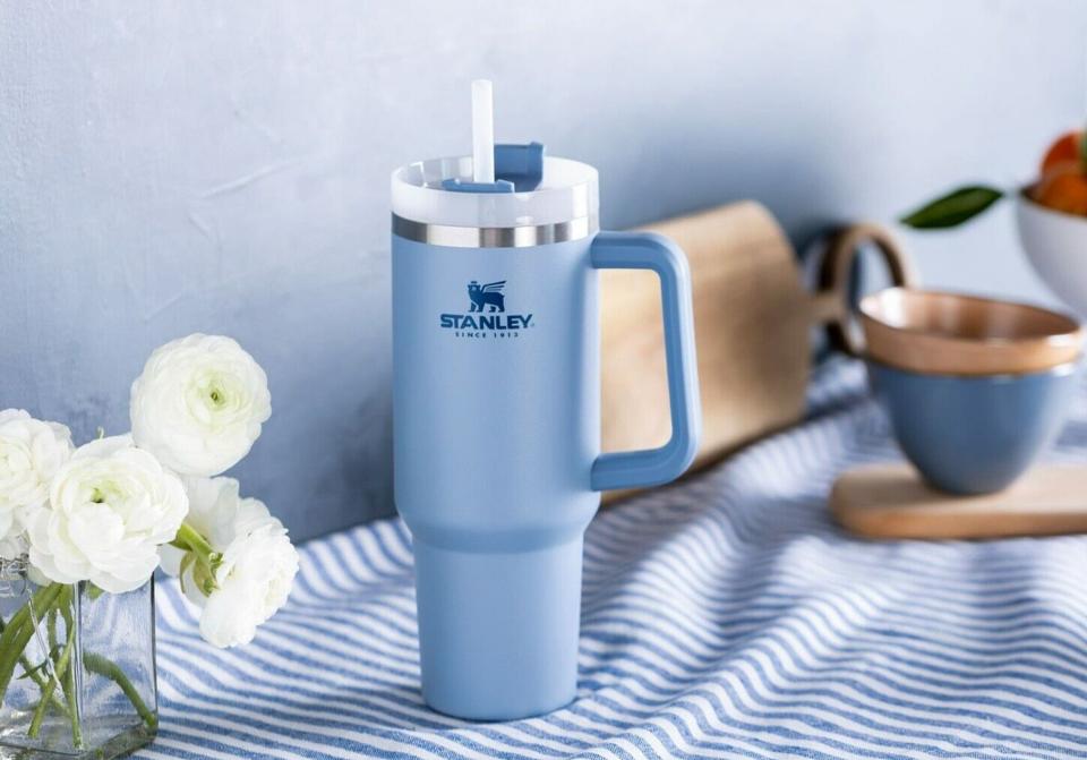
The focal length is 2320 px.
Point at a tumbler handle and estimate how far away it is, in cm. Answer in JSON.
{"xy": [674, 359], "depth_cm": 114.4}
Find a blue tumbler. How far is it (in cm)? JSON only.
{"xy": [514, 415], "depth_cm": 112.0}
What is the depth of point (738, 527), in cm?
143.6
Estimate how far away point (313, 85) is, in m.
1.303
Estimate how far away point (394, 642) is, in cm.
126.8
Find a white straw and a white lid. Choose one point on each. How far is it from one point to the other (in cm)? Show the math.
White straw: pixel (482, 131), depth: about 111.5 cm
White lid: pixel (494, 206), depth: about 109.5 cm
Offset across the image: about 3.8 cm
Depth offset = 111.5 - 109.5 = 2.0 cm
Distance = sqrt(offset across the image^2 + depth offset^2) = sqrt(3.8^2 + 2.0^2) = 4.3 cm
